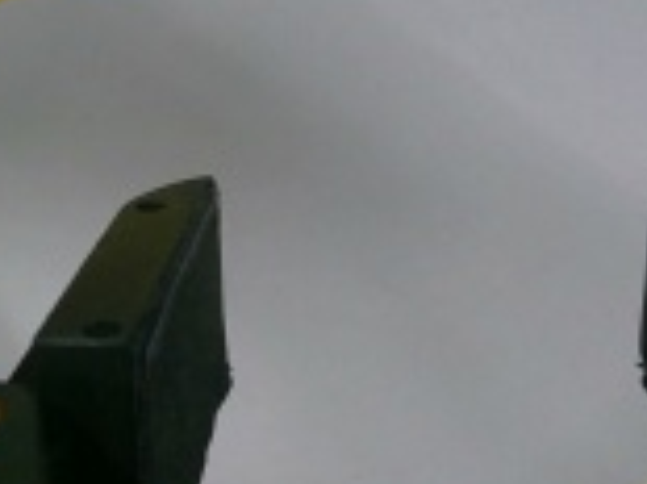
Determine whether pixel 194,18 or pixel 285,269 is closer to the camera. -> pixel 285,269
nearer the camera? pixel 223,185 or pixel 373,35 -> pixel 223,185
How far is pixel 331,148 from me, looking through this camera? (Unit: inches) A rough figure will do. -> 13 inches
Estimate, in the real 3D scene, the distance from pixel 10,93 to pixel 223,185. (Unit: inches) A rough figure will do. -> 4 inches
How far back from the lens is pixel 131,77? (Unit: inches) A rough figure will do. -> 14 inches
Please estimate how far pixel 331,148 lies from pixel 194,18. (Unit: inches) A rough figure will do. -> 4 inches
